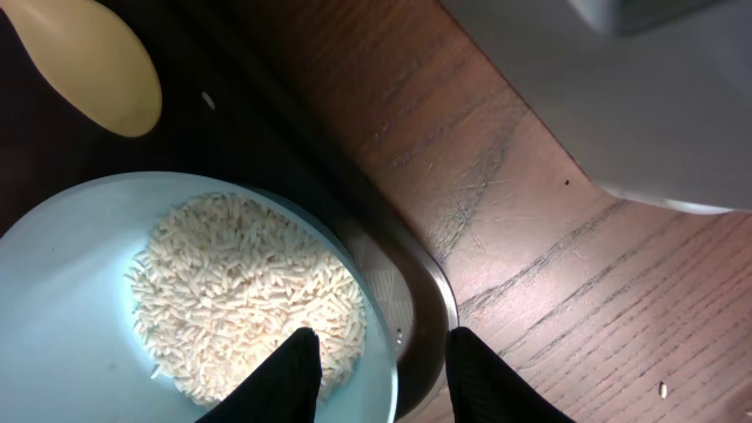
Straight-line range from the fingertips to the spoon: 12.9 cm.
